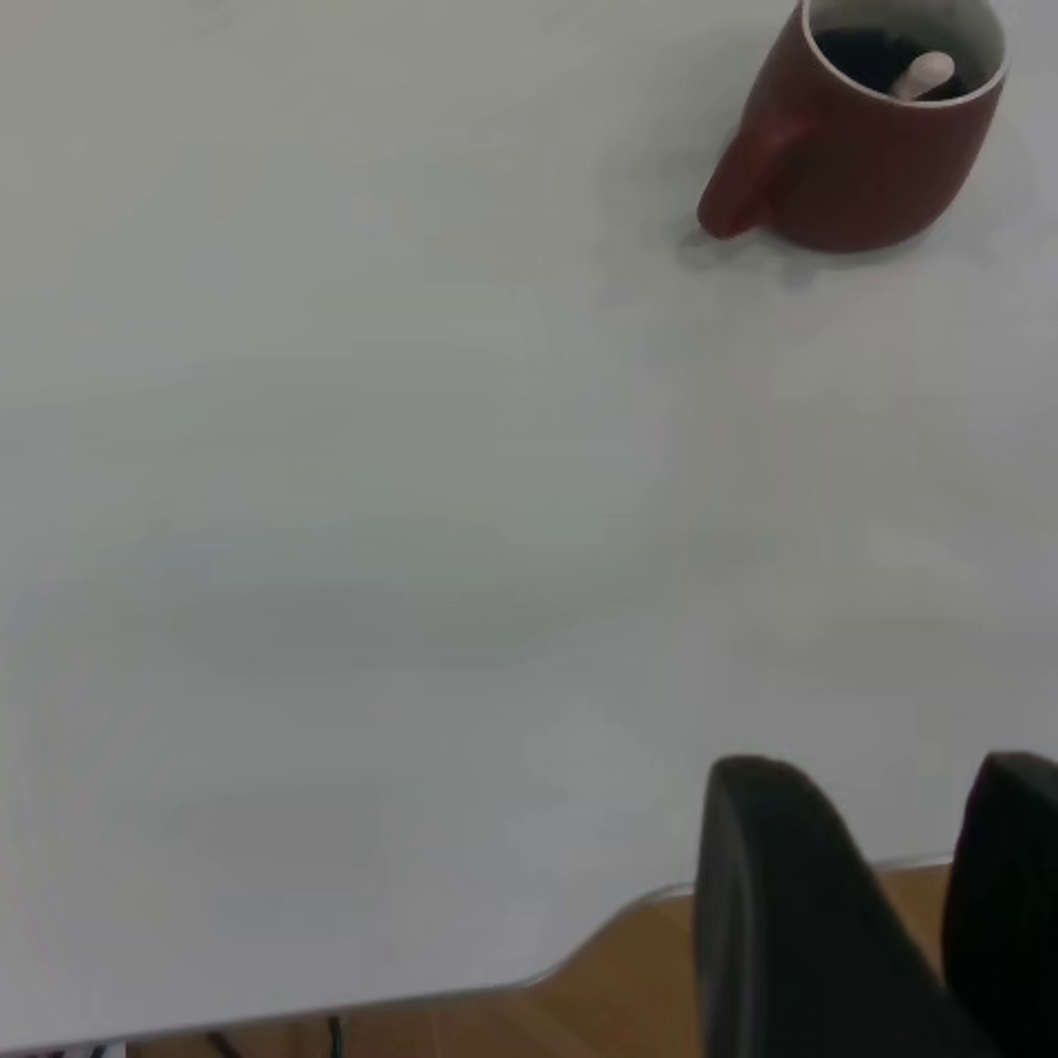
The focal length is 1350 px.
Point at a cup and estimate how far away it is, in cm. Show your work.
Location: (860, 133)
Edges: (758, 76), (969, 172)
Apparent size = sqrt((969 - 758)**2 + (172 - 76)**2) = 232 px
Real size ~ 8.8 cm
Depth = focal length * real size / apparent size = 1350 * 8.8 / 232 = 51.2 cm
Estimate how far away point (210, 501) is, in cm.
51.8
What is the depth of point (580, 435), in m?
0.53
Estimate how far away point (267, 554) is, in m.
0.51
